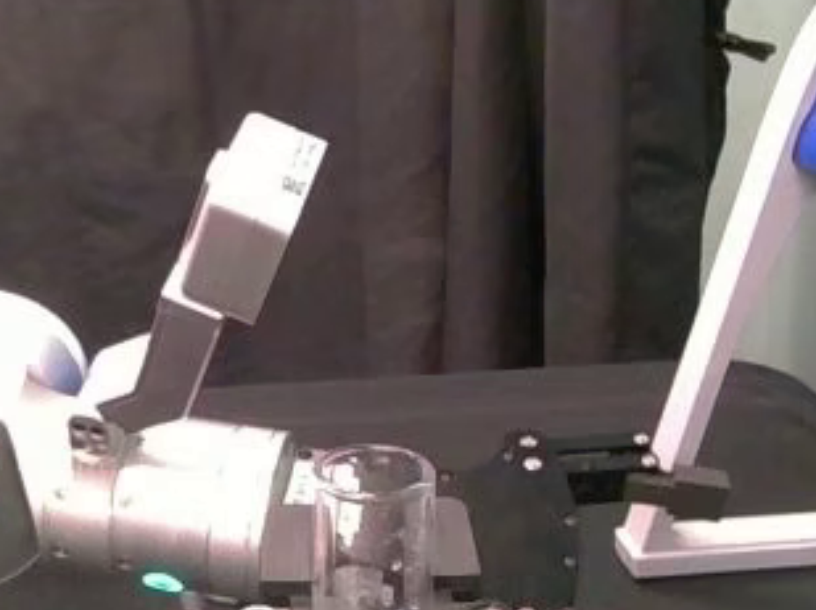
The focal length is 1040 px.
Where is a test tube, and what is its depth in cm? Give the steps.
Location: (371, 571)
Edges: (312, 597), (430, 594)
Apparent size = √((430 − 312)² + (597 − 594)²) = 118 px
True size ≈ 1.7 cm
Depth = focal length × true size ÷ apparent size = 1040 × 1.7 ÷ 118 = 15.0 cm
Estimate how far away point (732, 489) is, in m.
0.580
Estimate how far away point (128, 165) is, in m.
1.239
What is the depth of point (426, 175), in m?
1.102
